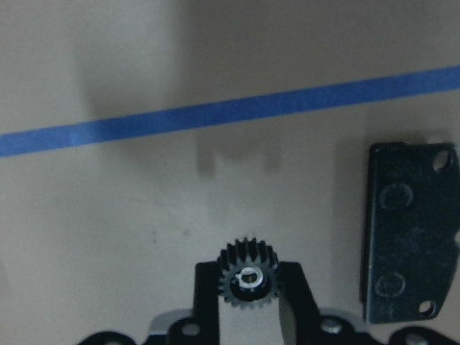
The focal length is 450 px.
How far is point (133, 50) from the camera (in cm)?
17.5
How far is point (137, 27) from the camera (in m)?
0.172
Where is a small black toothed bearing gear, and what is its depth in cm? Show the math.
Location: (247, 263)
Endpoints: (221, 272), (276, 272)
Size in pixels = 276 − 221 = 55 px
Physical size ≈ 1.8 cm
Distance from the camera = focal length × physical size / size in pixels = 450 × 1.8 / 55 = 14.7 cm
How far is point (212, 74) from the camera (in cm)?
17.9
